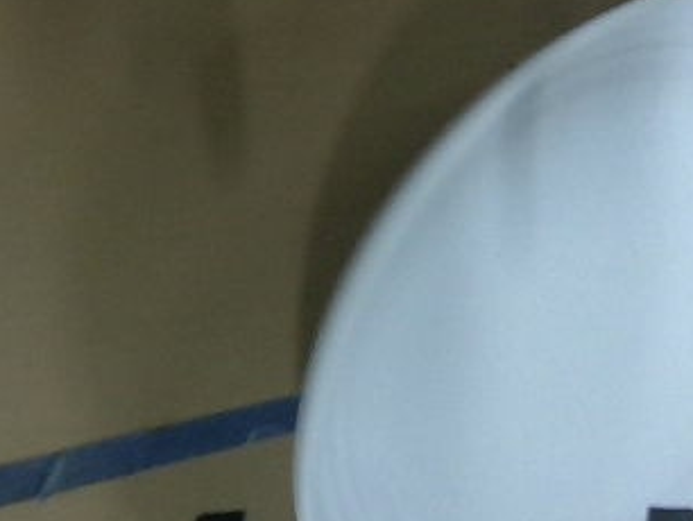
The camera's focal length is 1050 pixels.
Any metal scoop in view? Nope
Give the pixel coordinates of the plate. (x=628, y=343)
